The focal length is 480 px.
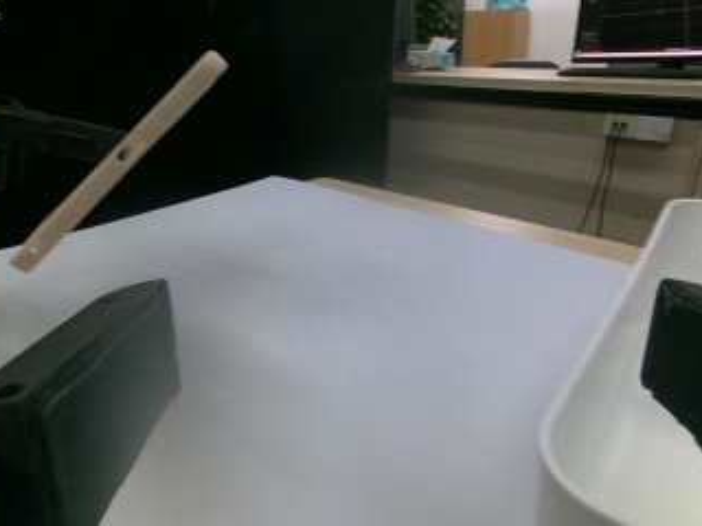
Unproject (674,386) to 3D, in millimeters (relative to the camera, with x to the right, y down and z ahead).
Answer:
(58, 22, 83)

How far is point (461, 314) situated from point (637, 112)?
89.2 centimetres

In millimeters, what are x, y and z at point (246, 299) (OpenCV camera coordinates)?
(-86, 30, 400)

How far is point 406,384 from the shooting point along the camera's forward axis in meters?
0.296

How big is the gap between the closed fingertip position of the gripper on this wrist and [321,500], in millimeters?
156

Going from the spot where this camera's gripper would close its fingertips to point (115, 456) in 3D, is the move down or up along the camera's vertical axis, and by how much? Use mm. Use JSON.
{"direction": "down", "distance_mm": 22}

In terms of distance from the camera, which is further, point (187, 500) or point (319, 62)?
point (319, 62)

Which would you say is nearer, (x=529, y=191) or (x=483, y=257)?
(x=483, y=257)

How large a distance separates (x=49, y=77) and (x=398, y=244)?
1.121 m

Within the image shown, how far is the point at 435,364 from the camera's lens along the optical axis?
12.27 inches

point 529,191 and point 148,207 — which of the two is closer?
point 148,207

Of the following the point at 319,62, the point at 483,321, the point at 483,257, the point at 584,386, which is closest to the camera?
the point at 584,386

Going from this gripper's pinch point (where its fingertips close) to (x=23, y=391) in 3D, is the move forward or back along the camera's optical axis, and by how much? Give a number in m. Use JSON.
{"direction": "back", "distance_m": 0.056}

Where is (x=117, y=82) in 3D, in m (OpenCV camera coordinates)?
(-0.629, -0.489, 1.297)

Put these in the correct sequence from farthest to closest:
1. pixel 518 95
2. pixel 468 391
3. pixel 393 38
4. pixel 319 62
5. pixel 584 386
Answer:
pixel 319 62, pixel 393 38, pixel 518 95, pixel 468 391, pixel 584 386

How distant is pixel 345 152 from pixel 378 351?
1340 millimetres

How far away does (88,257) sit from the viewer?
0.492 meters

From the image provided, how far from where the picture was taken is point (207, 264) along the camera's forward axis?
1.528 ft

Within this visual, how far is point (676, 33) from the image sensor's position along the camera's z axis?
144.9 centimetres

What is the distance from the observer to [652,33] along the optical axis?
1.494 metres

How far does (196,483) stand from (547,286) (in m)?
0.304

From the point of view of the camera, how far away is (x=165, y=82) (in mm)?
1397

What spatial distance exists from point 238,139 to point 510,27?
3.565m

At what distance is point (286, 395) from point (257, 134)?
4.954 ft

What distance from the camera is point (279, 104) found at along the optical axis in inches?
67.38

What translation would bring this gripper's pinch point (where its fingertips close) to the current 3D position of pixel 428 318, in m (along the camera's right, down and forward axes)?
(0.047, 0.036, 0.248)

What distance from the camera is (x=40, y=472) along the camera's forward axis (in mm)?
56
